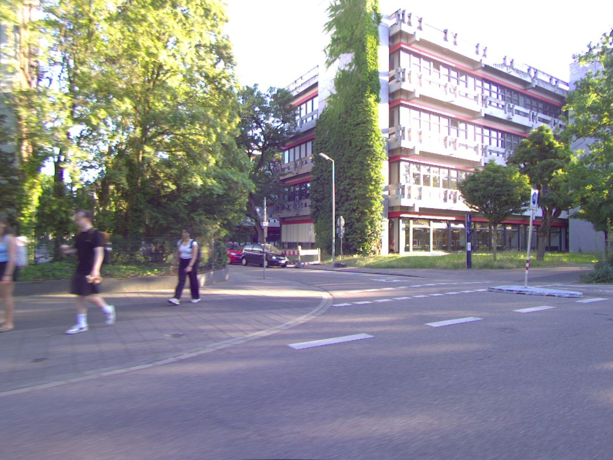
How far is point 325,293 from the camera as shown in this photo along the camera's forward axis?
38.3 feet

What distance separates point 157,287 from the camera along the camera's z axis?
10074mm

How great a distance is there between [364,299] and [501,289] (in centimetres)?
449

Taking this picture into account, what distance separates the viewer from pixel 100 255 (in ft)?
18.7

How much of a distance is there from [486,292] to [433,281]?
3.35 m

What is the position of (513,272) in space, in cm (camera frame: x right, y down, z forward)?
(963, 190, 1818)

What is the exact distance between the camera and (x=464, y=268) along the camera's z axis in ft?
66.6

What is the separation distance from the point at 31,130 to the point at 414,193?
27.2 m

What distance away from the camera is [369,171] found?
88.8 feet

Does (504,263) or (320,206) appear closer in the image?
(504,263)

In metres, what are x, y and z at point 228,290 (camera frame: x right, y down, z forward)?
(-2.39, 1.78, 11.43)

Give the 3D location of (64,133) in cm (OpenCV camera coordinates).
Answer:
(-524, -202, 792)

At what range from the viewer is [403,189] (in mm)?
28534

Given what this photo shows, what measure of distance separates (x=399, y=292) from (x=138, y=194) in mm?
8821

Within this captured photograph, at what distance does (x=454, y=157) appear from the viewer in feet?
109

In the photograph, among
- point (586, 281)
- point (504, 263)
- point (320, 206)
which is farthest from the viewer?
point (320, 206)

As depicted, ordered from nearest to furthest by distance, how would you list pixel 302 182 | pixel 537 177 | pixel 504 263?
1. pixel 504 263
2. pixel 537 177
3. pixel 302 182

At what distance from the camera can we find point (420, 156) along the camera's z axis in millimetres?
30845

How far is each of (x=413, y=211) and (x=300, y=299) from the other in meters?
22.1

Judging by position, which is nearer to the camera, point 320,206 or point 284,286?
point 284,286

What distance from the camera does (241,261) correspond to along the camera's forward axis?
983 inches

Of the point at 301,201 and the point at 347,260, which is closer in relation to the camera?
the point at 347,260

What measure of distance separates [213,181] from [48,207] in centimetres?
537
